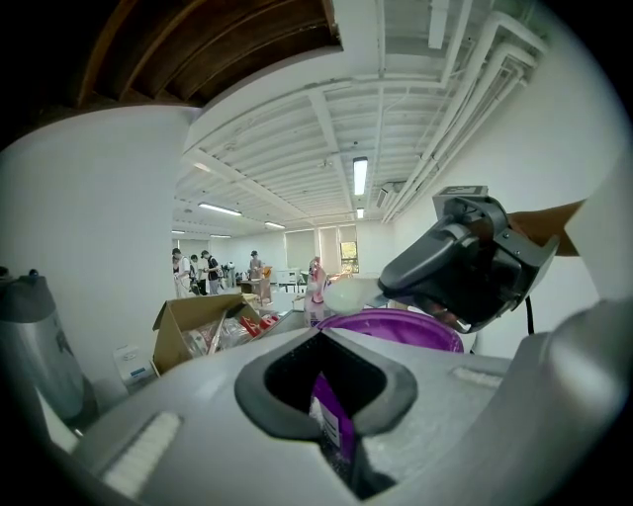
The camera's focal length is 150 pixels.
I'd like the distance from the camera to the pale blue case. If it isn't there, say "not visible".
not visible

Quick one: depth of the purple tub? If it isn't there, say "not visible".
Looks like 0.20 meters.

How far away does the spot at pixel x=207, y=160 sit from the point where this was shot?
1.58 meters, roughly.

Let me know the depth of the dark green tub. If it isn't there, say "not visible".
not visible

